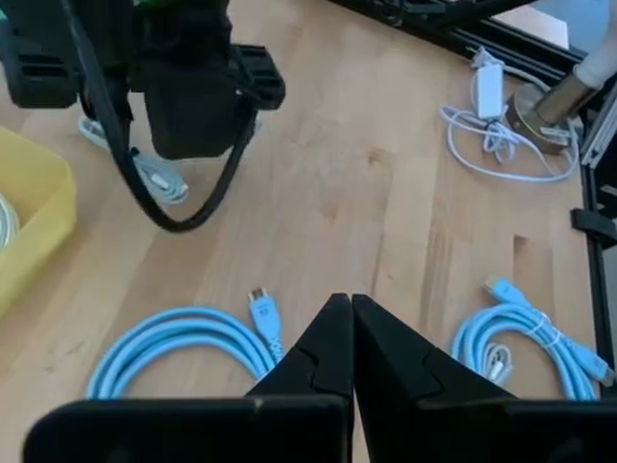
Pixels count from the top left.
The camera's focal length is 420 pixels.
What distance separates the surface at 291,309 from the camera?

~0.332m

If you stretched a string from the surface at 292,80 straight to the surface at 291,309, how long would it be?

~0.252m

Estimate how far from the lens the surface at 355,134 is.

~0.434m

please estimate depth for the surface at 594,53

~0.438m

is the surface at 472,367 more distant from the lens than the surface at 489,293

No

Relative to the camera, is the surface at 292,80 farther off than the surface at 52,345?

Yes

